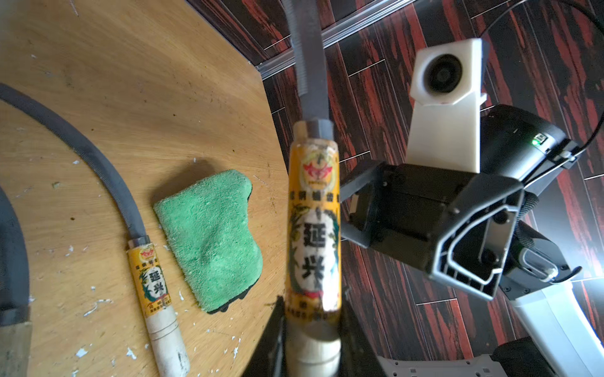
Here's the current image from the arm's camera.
Q1. What distance is pixel (334,193) from the camera at? In inches, please. Answer in JSON.
A1. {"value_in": 2.8}

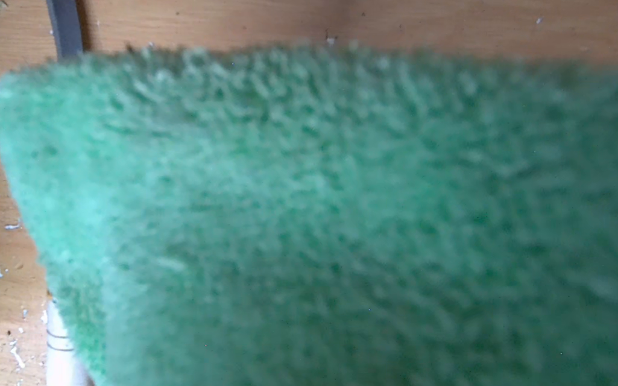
Q2. What distance is pixel (379,22) from the camera at? In inches, please. Answer in JSON.
A2. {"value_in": 6.8}

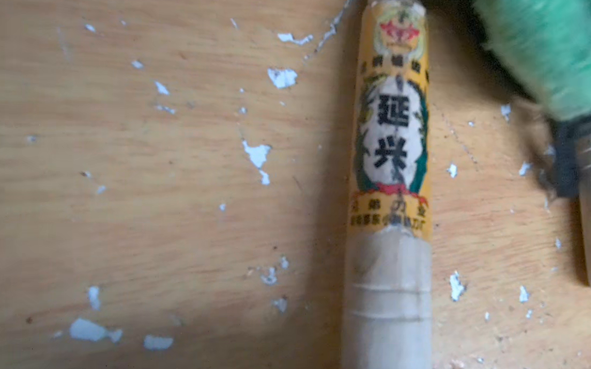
Q3. What distance is pixel (127,204) from the camera at? In inches, please. Answer in JSON.
A3. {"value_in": 4.2}

